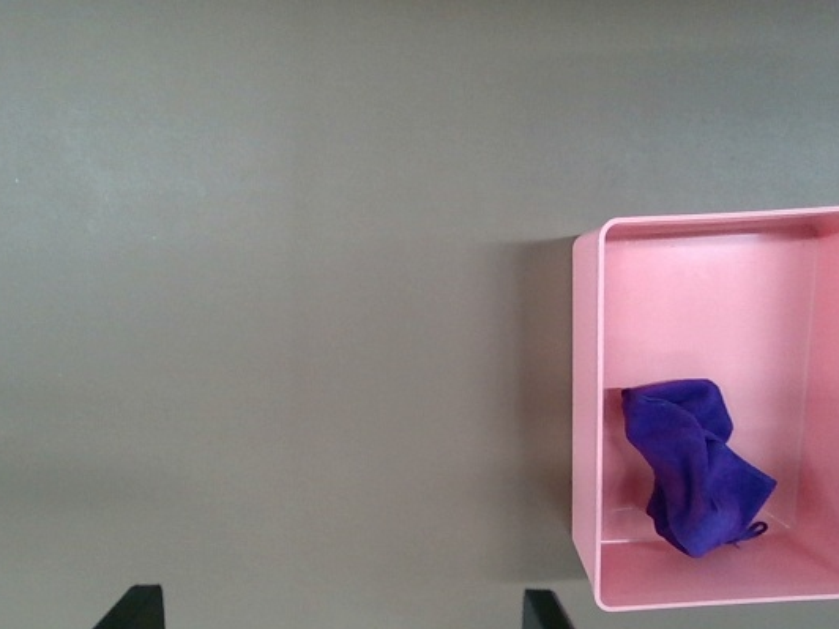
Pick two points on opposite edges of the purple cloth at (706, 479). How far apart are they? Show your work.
True span ≈ 14.7 cm
Opposite edges: (680, 380), (723, 543)
Span in the image = √((723 - 680)² + (543 - 380)²) = 169 px
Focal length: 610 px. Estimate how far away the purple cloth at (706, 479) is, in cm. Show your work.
Depth = focal length × true span / span in the image = 610 × 14.7 / 169 = 53.1 cm
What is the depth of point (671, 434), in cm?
54.5
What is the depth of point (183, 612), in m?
0.621
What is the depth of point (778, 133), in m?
0.527
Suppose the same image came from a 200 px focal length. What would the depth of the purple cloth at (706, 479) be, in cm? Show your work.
Depth = focal length × true span / span in the image = 200 × 14.7 / 169 = 17.4 cm
